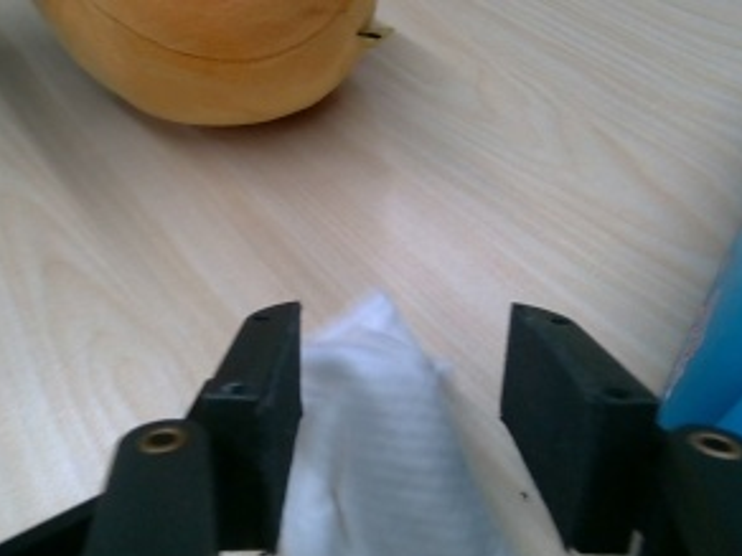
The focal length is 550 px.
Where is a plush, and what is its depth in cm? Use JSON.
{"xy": [214, 62], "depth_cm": 17.2}
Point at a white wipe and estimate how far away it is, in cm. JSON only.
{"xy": [392, 539], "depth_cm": 11.5}
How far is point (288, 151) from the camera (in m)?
0.21
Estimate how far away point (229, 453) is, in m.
0.07
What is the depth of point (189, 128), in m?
0.22
